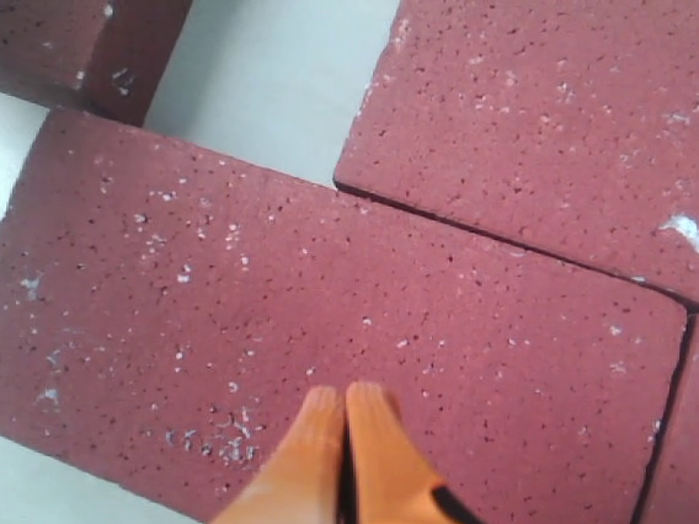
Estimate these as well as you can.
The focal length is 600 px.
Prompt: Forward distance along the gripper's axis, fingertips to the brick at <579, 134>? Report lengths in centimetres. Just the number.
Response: 10.3

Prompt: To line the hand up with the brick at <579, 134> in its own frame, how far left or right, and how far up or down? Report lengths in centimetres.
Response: 7.7 to the right / 4.3 up

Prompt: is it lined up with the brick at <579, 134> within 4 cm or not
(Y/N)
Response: N

